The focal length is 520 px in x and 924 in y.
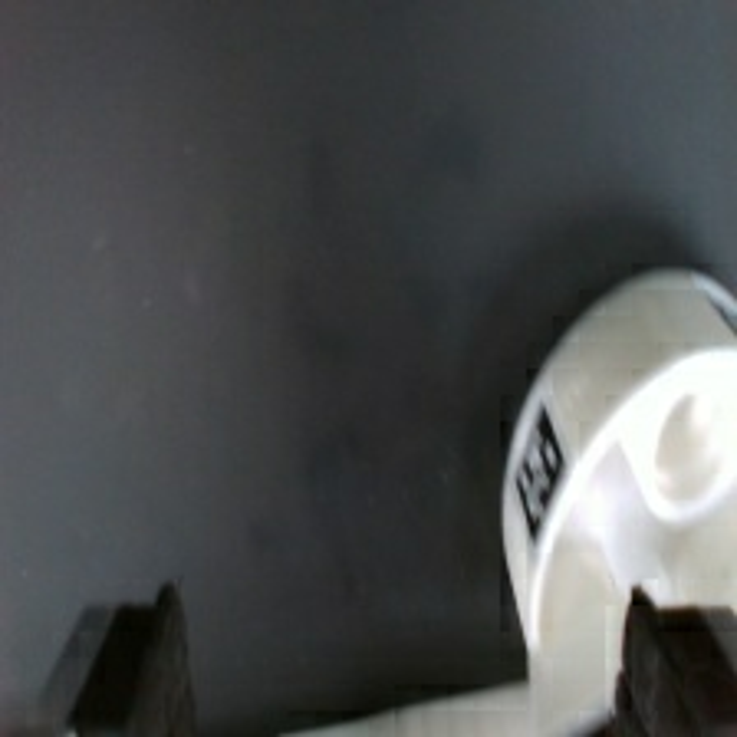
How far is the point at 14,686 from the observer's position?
0.652 ft

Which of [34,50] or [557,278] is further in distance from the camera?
[557,278]

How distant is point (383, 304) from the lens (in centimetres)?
16.4

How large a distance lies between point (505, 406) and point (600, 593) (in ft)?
0.181

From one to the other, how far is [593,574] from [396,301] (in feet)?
0.307

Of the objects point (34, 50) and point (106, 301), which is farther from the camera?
point (106, 301)

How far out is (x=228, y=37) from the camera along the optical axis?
0.460ft

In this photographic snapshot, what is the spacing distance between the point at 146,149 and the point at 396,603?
124 millimetres

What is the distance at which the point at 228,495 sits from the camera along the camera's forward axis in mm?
181

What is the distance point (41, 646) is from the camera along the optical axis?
0.637 feet

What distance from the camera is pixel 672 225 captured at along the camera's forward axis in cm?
16.1

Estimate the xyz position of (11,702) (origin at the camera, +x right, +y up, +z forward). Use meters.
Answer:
(-0.141, -0.074, 0.201)

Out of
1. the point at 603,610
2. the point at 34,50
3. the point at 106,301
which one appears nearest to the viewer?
the point at 34,50

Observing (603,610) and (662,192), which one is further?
(603,610)

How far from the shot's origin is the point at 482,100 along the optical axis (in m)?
0.148

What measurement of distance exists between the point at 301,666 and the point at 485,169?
0.128m

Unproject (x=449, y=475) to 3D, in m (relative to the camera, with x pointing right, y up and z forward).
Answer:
(0.027, -0.022, 0.184)

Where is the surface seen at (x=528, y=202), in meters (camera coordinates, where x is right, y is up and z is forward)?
(0.047, 0.027, 0.157)

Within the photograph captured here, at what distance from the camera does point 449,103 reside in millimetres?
148

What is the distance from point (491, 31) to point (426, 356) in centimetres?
5.9

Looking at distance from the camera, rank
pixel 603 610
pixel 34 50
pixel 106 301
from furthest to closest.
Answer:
1. pixel 603 610
2. pixel 106 301
3. pixel 34 50

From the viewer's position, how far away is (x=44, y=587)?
187 millimetres

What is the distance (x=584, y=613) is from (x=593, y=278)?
0.069 meters
